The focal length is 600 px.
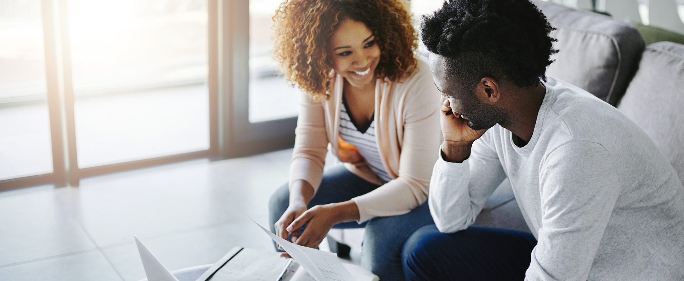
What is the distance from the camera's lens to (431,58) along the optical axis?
112 centimetres

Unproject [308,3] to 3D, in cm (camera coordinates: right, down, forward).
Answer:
(-9, -35, 156)

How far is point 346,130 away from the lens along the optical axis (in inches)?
67.3

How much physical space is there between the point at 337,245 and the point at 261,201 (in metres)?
0.62

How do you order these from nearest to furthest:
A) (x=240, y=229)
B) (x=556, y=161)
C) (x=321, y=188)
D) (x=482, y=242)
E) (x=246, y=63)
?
(x=556, y=161)
(x=482, y=242)
(x=321, y=188)
(x=240, y=229)
(x=246, y=63)

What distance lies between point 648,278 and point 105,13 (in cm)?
257

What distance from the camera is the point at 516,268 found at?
1324mm

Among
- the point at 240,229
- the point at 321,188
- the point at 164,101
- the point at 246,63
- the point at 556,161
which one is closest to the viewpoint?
the point at 556,161

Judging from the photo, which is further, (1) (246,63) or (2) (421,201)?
(1) (246,63)

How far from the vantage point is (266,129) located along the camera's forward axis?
3.12 meters

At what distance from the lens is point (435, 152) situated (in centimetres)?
155

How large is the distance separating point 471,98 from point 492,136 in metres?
0.24

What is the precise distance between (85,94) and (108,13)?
2.75 ft

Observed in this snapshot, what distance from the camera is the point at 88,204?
97.0 inches

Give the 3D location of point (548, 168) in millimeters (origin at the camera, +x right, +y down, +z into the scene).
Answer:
(351, 48, 1027)

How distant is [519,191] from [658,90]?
492 mm

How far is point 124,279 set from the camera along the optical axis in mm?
1922

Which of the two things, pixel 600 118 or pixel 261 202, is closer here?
pixel 600 118

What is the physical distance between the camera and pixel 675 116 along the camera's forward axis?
1.36 meters

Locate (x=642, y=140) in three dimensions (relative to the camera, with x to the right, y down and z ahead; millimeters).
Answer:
(514, 1, 1030)

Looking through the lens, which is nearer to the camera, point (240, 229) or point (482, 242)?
point (482, 242)

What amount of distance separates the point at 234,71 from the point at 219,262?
1843 millimetres

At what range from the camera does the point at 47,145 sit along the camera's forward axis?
292 cm
